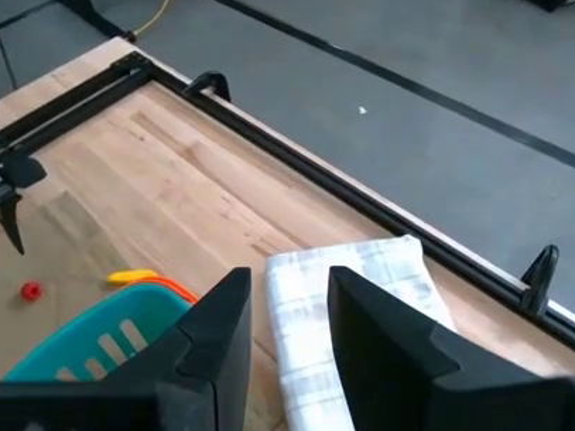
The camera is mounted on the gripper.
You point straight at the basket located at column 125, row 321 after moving 15.1cm left and 24.0cm down.
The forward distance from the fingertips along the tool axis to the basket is 33.2cm.
